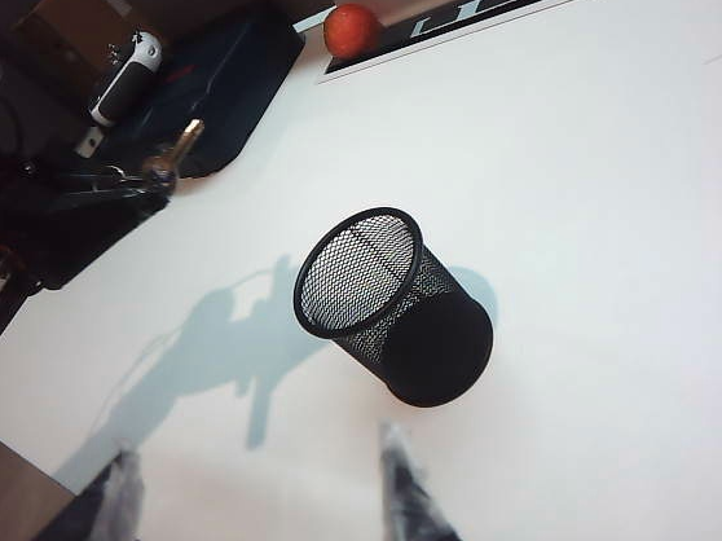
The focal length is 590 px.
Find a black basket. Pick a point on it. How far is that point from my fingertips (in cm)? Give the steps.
Where the fingertips would meet: at (260, 457), depth: about 9.6 cm
Black basket: at (373, 294), depth: about 39.3 cm
Forward = object depth - fingertip depth = 39.3 - 9.6 = 29.7 cm
Right of the fingertips: about 4.8 cm
Down from the fingertips: about 0.7 cm
Straight-line distance = sqrt(forward^2 + right^2 + down^2) = sqrt(29.7^2 + 4.8^2 + 0.7^2) = 30.1 cm
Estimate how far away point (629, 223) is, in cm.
36.5
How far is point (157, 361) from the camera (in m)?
0.617
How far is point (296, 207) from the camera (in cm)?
62.5
